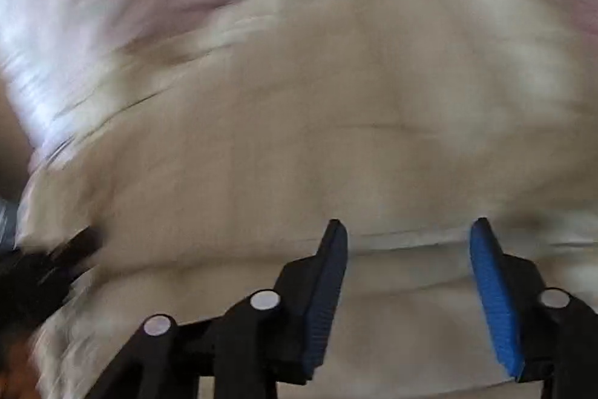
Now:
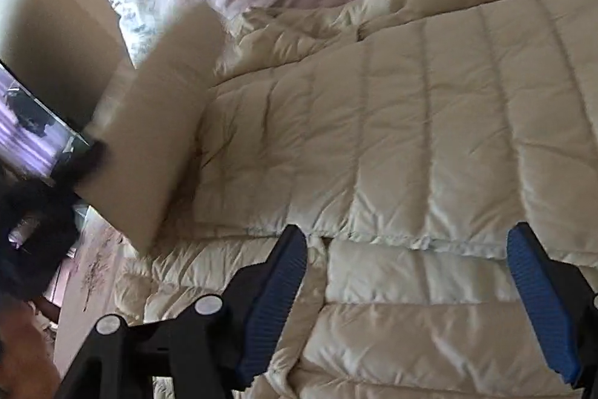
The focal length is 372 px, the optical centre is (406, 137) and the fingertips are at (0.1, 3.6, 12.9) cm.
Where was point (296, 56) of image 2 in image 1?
[162, 85]
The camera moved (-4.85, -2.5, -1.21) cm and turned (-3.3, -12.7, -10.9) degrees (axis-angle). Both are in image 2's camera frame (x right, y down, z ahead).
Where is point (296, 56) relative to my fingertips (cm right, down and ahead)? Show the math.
Match in image 1: (162, 85)
Lens distortion: too large to triangulate
Estimated depth ≈ 33.8 cm
Right of the camera ≈ -10.5 cm
Down from the camera ≈ -7.8 cm
Offset = (right, down, depth) - fingertips = (-10.5, -7.8, 33.8) - (0.1, 3.6, 12.9) = (-10.6, -11.4, 20.9) cm
Between the fingers? no
